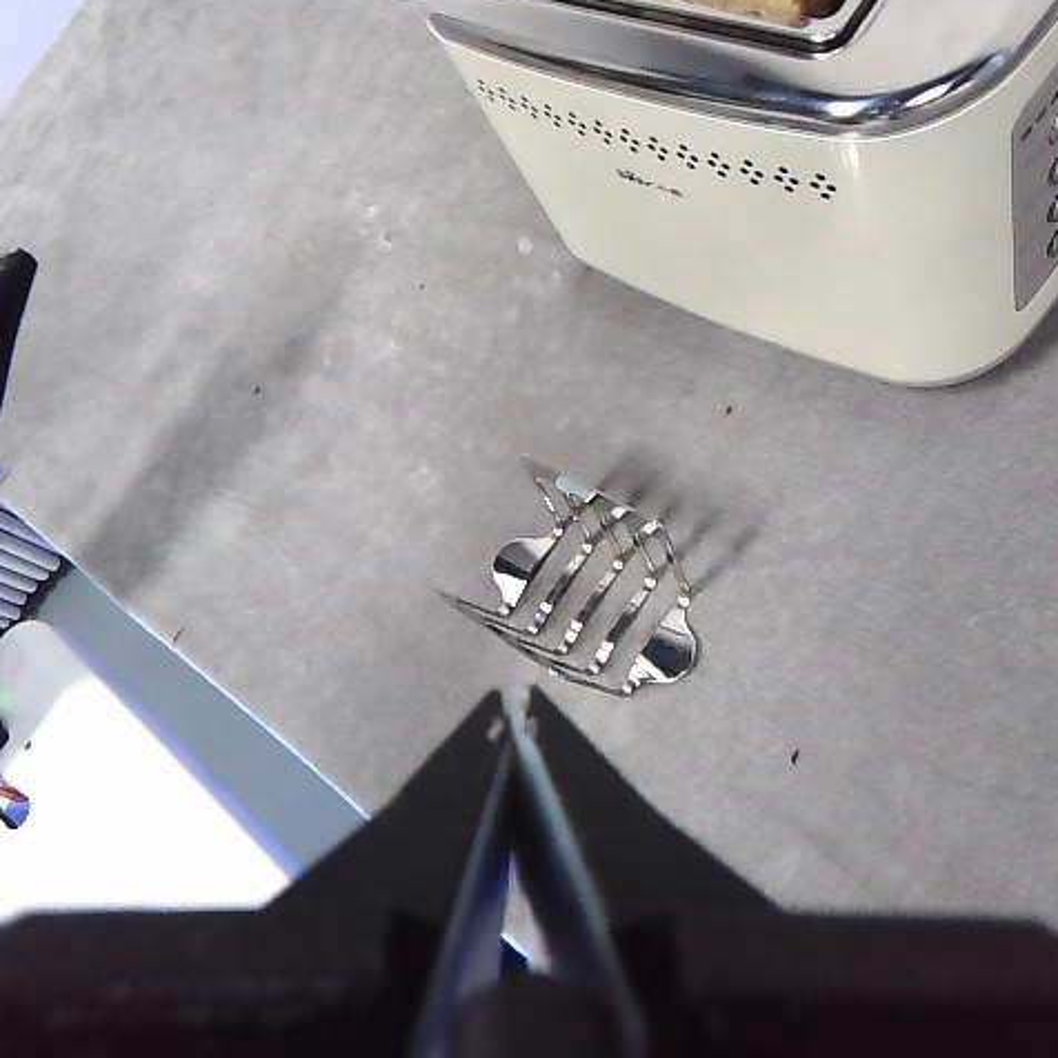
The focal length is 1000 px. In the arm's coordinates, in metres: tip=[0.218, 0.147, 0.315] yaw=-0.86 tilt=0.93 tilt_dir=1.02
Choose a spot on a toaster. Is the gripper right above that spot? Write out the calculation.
Toaster: pixel (870, 185)
Going straight down, the gripper lands at: (813, 969)
Offset right in the image ≈ 0.062 m
Offset up in the image ≈ 0.209 m
Image right, in the arm's axes = (cos(yaw), sin(yaw)) = (cos(-0.86), sin(-0.86)) = (0.652, -0.758)
Image up, in the arm's axes = (-sin(yaw), cos(yaw)) = (0.758, 0.652)
Move = offset right · image right + offset up · image up = 0.062 · (0.652, -0.758) + 0.209 · (0.758, 0.652) = (0.199, 0.089) m
Target = tip + move = (0.218, 0.147) + (0.199, 0.089) = (0.417, 0.236) m
Length of the move = √(0.199² + 0.089²) = 0.218 m
Lined up (within 0.02 m)? 0.218 ≥ 0.02, so no
